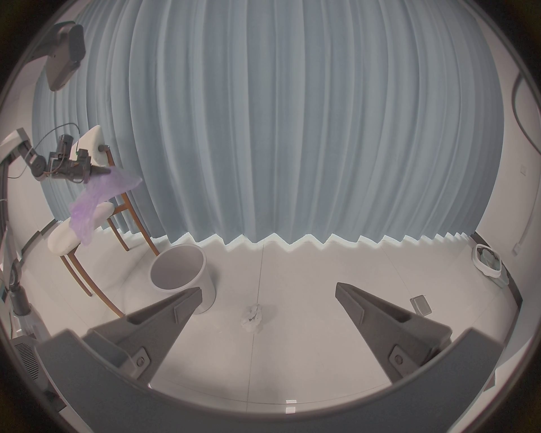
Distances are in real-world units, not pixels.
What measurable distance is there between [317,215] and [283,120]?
486 millimetres

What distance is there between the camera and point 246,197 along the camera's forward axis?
2.300 ft

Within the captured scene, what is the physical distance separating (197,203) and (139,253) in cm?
56.1

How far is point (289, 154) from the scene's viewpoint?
0.59 m

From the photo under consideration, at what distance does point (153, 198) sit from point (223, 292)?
619 millimetres

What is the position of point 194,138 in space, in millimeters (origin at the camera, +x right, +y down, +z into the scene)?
(-369, -384, 614)

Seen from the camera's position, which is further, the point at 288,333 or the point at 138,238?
the point at 138,238

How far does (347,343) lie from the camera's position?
1.274 ft

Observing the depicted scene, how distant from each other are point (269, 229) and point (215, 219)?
320mm

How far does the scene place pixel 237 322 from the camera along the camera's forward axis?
0.49 m

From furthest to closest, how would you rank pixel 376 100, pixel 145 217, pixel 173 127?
1. pixel 145 217
2. pixel 173 127
3. pixel 376 100

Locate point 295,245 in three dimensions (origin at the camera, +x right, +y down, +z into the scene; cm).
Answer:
(14.6, 15.9, 83.2)

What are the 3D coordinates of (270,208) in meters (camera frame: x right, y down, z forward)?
(0.002, -0.050, 0.778)

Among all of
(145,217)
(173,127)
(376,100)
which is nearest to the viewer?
(376,100)

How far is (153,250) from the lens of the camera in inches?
27.00

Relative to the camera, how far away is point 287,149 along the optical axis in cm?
58.3

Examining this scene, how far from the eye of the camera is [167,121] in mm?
494

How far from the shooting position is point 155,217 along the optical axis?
807 mm

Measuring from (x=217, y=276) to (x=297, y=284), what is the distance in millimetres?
391

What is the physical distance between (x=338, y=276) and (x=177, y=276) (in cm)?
74.9

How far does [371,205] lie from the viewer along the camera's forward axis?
65.5 cm

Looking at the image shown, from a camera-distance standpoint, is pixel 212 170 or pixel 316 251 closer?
pixel 212 170
